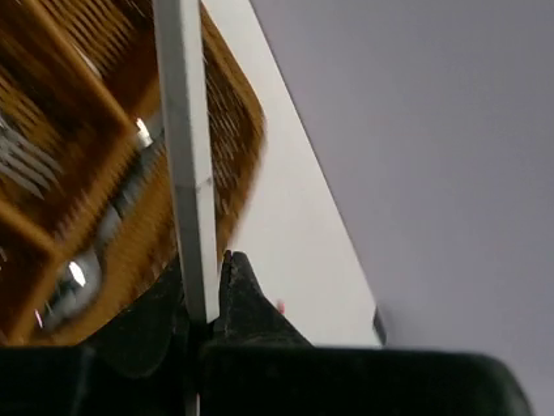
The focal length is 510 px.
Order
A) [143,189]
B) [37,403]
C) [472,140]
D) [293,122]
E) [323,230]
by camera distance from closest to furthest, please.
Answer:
[37,403] < [143,189] < [472,140] < [293,122] < [323,230]

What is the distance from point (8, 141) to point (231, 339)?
241mm

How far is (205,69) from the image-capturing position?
367 mm

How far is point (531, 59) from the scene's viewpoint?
1.512ft

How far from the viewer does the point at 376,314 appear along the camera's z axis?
0.930 m

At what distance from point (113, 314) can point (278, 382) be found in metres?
0.347

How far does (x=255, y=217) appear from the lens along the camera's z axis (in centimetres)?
53.7

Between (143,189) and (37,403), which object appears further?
(143,189)

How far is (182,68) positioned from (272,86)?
49.1cm

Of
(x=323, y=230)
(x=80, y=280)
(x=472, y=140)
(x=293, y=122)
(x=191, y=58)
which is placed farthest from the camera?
(x=323, y=230)

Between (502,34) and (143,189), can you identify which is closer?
(143,189)

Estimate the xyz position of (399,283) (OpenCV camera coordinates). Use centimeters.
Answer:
(19.4, 12.0, 84.3)

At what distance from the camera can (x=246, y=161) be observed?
40.8 cm

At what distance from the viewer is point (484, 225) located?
0.661 m

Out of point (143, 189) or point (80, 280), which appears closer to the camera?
point (80, 280)

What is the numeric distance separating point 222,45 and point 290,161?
0.253 meters

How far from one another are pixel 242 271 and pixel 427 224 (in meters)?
0.610

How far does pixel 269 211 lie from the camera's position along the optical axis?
1.843 ft

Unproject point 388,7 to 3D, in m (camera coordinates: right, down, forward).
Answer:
(0.099, -0.179, 0.463)

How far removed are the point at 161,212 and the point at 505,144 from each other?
365 millimetres

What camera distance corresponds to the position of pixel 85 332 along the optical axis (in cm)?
33.3

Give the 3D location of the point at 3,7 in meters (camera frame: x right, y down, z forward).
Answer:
(-0.132, -0.097, 0.235)

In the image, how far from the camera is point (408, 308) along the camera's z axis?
35.37 inches
